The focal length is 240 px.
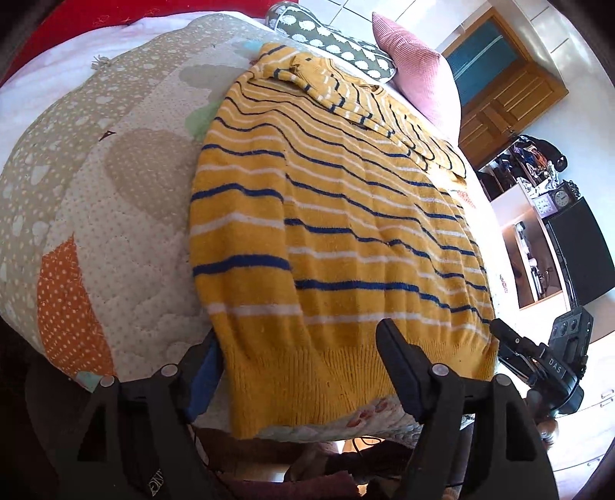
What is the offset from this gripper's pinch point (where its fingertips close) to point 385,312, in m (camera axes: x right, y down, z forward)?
(0.051, 0.000, 0.011)

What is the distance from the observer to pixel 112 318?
0.085 metres

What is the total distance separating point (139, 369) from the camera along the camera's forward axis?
8.7 centimetres

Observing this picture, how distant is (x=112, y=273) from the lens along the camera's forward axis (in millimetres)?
89

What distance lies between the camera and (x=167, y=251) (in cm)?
10.8

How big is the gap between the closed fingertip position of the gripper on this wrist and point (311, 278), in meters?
0.024

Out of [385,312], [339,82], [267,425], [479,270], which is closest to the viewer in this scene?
[267,425]

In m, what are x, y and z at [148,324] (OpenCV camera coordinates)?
(-0.077, 0.032, 0.094)

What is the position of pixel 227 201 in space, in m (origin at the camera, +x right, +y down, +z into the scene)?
(-0.040, -0.029, 0.113)

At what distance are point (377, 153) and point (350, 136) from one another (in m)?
0.038

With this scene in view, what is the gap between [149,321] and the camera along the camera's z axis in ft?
0.310

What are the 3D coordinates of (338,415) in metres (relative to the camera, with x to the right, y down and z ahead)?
(0.017, 0.081, 0.102)

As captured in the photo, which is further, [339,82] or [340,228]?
[339,82]

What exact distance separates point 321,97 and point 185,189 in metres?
0.223

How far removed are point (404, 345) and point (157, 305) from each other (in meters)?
0.115

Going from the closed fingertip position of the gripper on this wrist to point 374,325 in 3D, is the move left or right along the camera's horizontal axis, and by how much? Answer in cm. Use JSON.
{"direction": "right", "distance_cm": 4.2}

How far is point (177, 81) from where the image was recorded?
17.0 cm

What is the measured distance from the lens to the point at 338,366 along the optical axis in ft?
0.396

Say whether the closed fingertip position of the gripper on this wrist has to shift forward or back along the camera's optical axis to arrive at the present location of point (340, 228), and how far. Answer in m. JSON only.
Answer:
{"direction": "forward", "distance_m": 0.027}

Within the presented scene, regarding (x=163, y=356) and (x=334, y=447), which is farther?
(x=334, y=447)

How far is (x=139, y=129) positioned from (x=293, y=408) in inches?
8.12

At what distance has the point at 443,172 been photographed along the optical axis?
0.336 metres

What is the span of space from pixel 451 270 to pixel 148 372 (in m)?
0.271

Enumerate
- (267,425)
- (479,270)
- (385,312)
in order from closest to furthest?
(267,425) < (385,312) < (479,270)

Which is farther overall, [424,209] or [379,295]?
[424,209]

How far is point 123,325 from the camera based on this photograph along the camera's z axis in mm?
87

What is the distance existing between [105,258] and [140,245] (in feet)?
0.070
